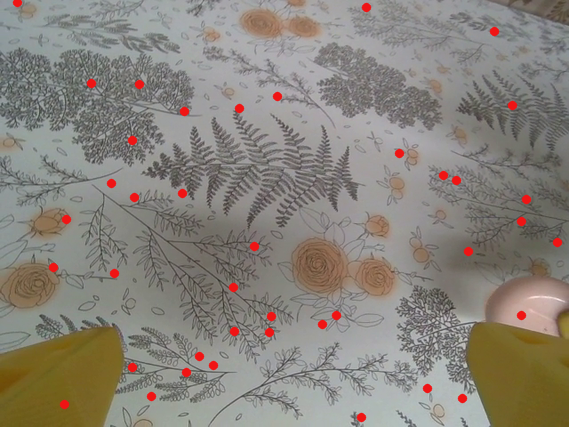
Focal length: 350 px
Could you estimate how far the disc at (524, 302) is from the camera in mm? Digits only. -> 177
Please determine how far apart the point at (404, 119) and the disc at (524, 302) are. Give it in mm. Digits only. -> 190
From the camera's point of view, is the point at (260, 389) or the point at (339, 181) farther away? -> point at (339, 181)
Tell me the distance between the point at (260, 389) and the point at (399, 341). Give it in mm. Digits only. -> 96
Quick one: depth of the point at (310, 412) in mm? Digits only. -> 201
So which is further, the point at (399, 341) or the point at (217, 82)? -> point at (217, 82)
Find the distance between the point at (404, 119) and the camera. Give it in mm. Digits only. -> 314
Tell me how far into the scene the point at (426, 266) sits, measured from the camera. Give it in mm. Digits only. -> 256
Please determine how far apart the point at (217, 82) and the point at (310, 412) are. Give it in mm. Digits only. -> 253
